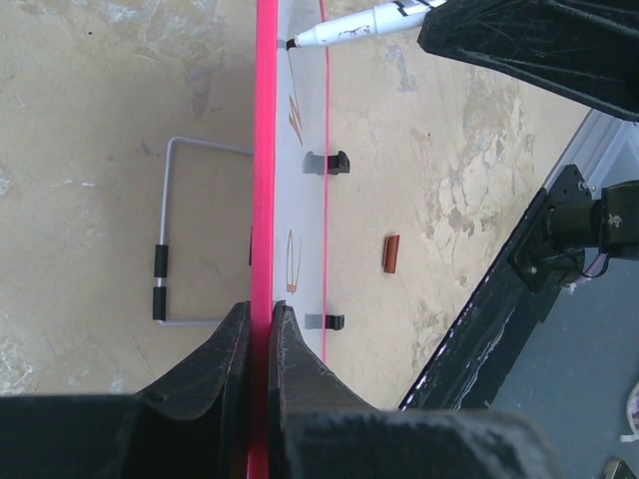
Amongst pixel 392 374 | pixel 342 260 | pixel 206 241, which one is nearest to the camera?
pixel 206 241

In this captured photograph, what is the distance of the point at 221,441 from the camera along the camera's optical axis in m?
0.063

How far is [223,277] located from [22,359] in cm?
15.9

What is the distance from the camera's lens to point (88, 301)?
0.309 meters

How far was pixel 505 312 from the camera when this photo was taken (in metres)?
0.568

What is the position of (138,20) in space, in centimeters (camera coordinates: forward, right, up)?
(33.3, -14.6, 17.6)

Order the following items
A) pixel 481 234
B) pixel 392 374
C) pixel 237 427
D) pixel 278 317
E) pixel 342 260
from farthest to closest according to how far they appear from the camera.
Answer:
pixel 481 234, pixel 392 374, pixel 342 260, pixel 278 317, pixel 237 427

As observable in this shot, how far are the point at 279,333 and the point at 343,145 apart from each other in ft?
1.161

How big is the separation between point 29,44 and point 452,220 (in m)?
0.452

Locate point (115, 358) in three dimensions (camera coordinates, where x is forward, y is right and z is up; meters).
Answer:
(0.318, -0.158, -0.092)

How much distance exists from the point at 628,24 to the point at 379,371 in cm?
38.7

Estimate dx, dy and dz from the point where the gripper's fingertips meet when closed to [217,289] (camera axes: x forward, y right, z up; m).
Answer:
(0.217, -0.069, -0.018)

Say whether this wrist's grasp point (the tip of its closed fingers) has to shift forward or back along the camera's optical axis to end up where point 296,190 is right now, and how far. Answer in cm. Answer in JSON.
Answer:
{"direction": "forward", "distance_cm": 2.9}

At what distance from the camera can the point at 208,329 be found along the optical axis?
14.13 inches

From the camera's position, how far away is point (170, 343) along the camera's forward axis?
0.341m

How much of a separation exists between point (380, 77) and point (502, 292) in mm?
311

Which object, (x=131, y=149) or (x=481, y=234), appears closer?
(x=131, y=149)

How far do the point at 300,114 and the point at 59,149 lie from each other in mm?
218

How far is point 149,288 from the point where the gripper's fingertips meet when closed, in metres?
0.221

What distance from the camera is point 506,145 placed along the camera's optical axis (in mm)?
585

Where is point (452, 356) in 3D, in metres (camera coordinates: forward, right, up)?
(0.517, 0.156, -0.139)

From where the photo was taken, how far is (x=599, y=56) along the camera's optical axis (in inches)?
5.69

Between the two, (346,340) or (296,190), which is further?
(346,340)

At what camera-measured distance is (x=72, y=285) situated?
303 mm

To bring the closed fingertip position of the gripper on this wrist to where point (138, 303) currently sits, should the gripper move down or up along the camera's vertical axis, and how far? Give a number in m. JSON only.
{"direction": "down", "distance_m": 0.025}

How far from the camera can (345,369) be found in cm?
43.8

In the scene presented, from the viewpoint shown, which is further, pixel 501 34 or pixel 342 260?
pixel 342 260
